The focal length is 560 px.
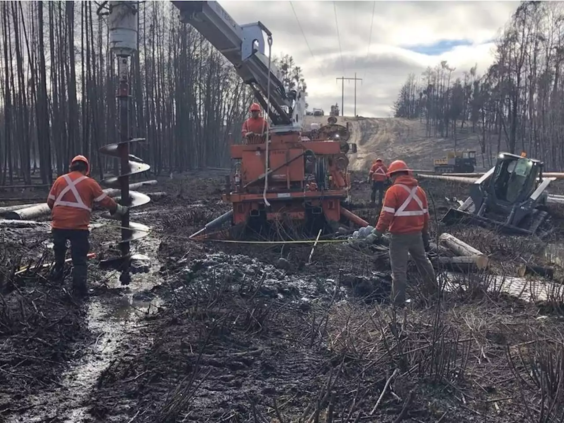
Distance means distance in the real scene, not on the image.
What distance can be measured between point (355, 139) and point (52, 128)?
49854 millimetres

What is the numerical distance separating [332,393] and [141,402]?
1.37 m

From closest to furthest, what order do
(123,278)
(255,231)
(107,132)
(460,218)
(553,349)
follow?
(553,349), (123,278), (255,231), (460,218), (107,132)

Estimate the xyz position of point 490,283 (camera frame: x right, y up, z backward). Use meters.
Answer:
(2.50, -0.86, -6.75)

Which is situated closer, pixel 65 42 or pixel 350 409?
pixel 350 409

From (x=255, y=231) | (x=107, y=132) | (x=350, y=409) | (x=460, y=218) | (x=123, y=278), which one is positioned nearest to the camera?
(x=350, y=409)

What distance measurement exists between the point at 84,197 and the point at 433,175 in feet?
85.4

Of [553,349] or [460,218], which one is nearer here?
[553,349]

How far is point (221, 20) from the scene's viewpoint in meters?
9.76

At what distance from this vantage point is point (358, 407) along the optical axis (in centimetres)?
397

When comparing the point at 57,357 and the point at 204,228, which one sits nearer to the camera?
the point at 57,357

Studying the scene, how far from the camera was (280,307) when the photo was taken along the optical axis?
20.5 ft

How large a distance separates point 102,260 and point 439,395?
19.3ft

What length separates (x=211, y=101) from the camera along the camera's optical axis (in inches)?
1704

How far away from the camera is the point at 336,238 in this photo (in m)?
10.2

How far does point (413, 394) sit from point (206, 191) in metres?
21.8

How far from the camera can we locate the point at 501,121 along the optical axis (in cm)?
4075

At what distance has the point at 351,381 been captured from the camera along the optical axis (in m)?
4.28

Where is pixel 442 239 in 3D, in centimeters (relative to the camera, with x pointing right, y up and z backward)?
(293, -52, -1027)

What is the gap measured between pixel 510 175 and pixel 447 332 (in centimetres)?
1069

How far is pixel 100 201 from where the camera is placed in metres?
6.95

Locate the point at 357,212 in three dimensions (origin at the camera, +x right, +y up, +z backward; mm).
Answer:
(1943, -28, -14469)

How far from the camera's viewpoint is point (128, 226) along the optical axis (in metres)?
7.96
